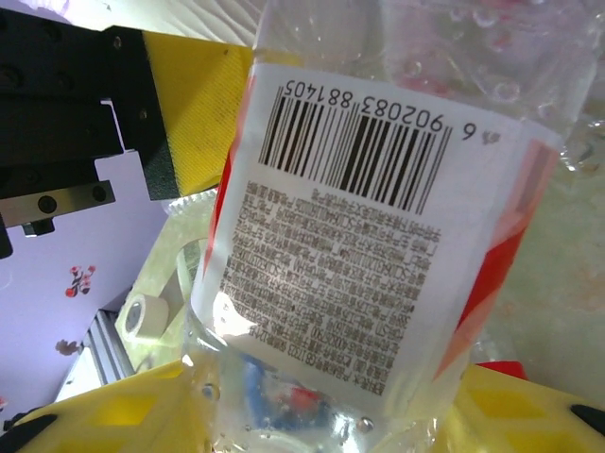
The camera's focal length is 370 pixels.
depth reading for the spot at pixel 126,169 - 26 inches
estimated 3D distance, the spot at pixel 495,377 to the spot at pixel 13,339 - 32 inches
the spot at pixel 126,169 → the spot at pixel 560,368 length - 27 inches
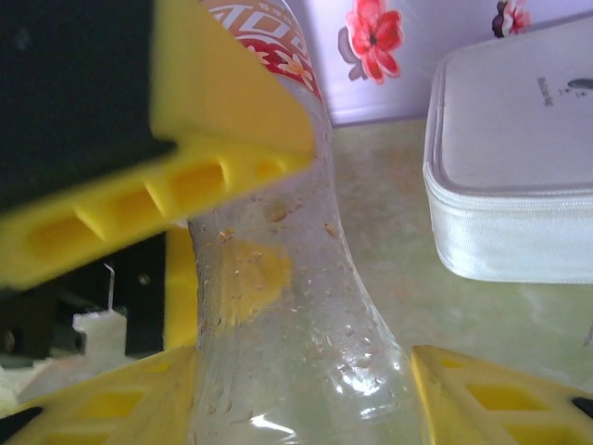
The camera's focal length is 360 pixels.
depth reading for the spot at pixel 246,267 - 3 inches
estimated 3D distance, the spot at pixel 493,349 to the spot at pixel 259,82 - 10 inches
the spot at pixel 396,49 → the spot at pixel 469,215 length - 12 inches
